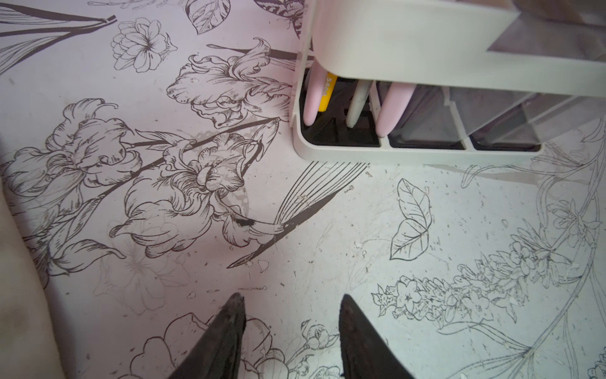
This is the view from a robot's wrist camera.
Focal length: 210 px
Gripper-view vertical move to the pink toothbrush at column 401, row 91:
up
remaining stroke from fingertips to the pink toothbrush at column 401, row 91 (centimeters):
8
